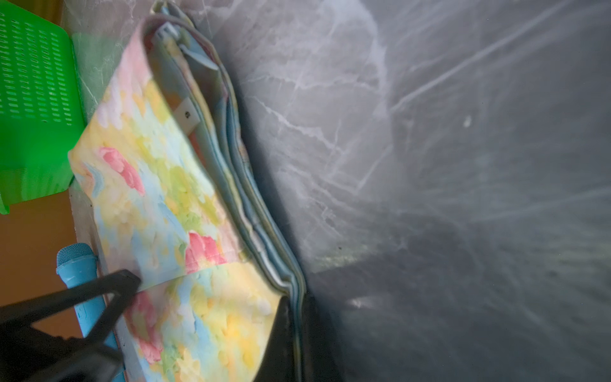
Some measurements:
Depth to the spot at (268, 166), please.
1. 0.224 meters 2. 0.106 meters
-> 2.
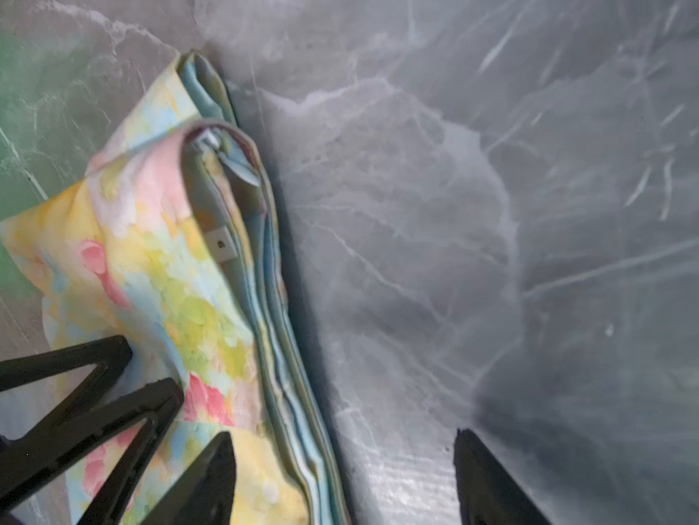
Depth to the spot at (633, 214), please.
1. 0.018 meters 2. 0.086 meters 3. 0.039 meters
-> 2.
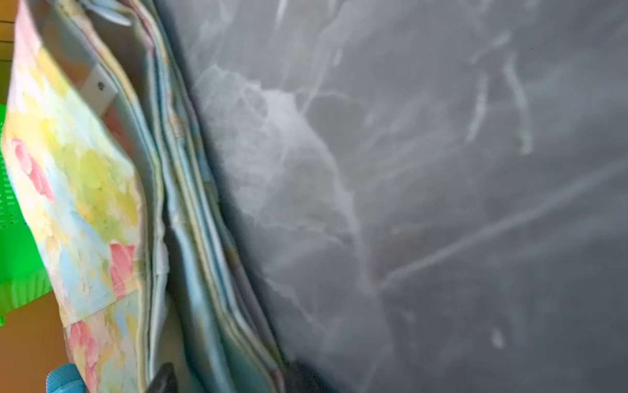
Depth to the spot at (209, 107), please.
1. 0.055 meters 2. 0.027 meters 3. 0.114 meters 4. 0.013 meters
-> 3.
